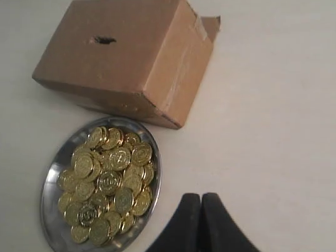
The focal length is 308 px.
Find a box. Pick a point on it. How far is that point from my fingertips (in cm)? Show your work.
Where the fingertips would meet: at (197, 212), depth ≈ 12.0 cm
Box: at (125, 54), depth ≈ 36.9 cm
Forward = object depth - fingertip depth = 36.9 - 12.0 = 24.9 cm
Right of the fingertips ≈ -8.8 cm
Down from the fingertips ≈ -12.3 cm
Total distance = √(forward² + right² + down²) = √(24.9² + (-8.8)² + (-12.3)²) = 29.1 cm
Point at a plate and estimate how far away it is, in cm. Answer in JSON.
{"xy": [53, 233], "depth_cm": 43.8}
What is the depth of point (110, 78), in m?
0.364
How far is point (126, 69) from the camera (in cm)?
35.8
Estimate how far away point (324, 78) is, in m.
0.377
